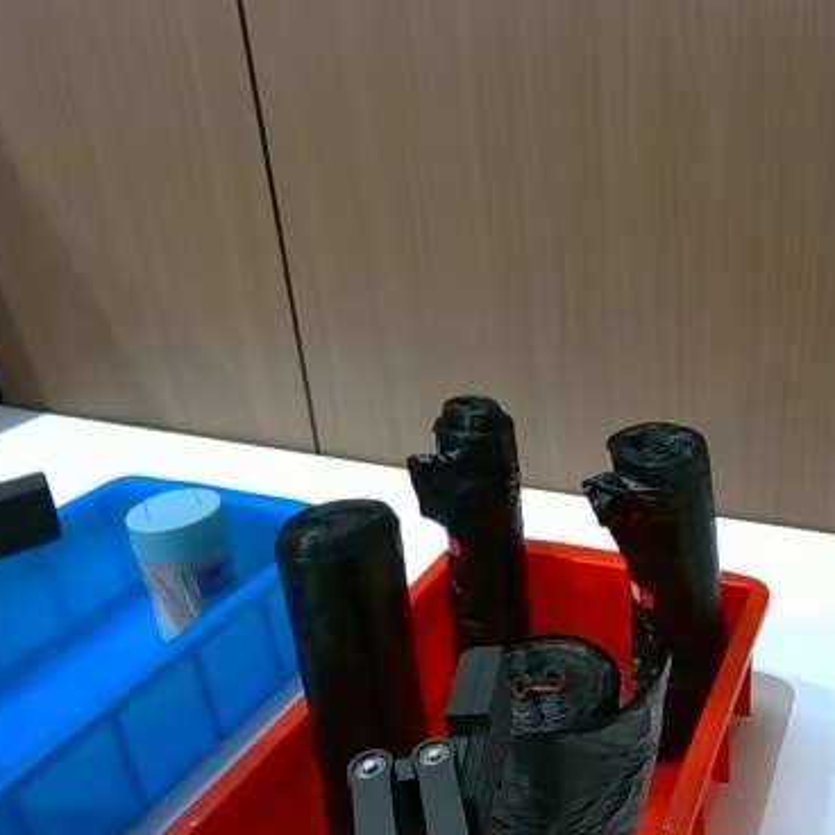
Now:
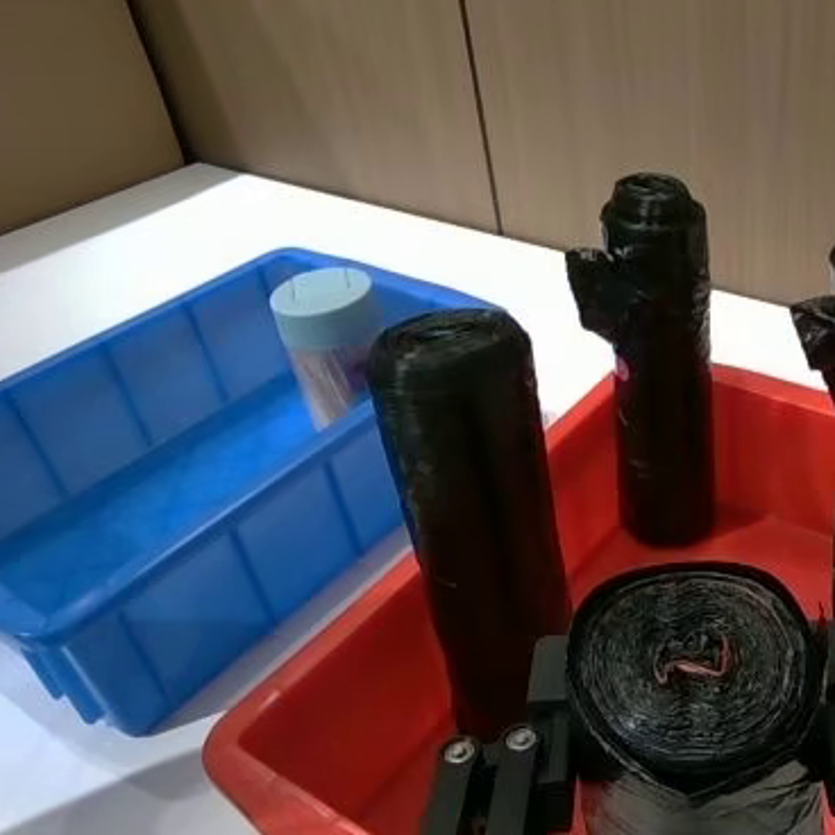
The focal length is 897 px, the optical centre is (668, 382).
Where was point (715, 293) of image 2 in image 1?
[524, 482]
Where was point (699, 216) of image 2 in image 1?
[509, 424]
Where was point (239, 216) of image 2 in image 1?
[52, 452]
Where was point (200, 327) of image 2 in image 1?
[42, 555]
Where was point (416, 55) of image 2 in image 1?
[239, 303]
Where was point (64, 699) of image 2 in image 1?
out of view
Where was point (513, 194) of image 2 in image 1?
[331, 417]
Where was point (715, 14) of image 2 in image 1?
[505, 268]
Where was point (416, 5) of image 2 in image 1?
[240, 262]
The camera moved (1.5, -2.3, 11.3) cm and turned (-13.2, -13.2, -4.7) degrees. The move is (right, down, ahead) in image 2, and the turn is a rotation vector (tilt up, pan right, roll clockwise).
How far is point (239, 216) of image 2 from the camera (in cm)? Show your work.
Match in image 1: (52, 452)
Lens distortion: too large to triangulate
Depth ~ 74.8 cm
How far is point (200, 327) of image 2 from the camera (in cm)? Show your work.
Match in image 1: (42, 555)
Lens distortion: too large to triangulate
Depth ~ 48.1 cm
